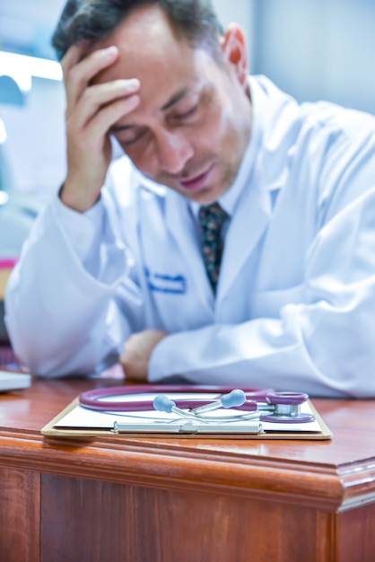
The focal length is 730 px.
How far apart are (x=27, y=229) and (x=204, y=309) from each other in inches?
27.5

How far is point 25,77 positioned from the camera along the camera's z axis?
185cm

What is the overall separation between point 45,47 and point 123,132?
81 centimetres

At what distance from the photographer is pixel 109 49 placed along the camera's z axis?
1.09 m

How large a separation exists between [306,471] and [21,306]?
0.77m

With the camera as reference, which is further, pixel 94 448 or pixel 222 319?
pixel 222 319

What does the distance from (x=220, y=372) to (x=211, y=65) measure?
1.62 feet

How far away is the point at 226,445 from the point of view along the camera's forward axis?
59cm

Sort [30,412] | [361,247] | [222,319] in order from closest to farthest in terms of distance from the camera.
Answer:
1. [30,412]
2. [361,247]
3. [222,319]

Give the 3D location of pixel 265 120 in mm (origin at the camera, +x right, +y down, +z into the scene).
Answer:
(133, -274, 1259)

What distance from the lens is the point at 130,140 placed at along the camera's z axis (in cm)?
116

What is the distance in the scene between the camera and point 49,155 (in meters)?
1.91

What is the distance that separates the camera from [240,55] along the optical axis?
1254mm

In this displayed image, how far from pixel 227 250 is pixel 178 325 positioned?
7.3 inches

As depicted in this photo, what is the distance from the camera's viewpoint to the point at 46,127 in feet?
6.24

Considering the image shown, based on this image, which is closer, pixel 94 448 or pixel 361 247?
pixel 94 448

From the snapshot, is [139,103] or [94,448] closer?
[94,448]

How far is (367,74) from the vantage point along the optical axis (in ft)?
6.01

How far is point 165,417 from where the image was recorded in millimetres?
667

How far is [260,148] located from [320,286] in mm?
329

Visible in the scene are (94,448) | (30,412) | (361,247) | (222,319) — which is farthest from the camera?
(222,319)

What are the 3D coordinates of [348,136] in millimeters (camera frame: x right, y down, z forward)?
(252, -225, 1148)

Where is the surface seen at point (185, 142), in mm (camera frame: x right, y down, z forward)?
(-3, -211, 1118)
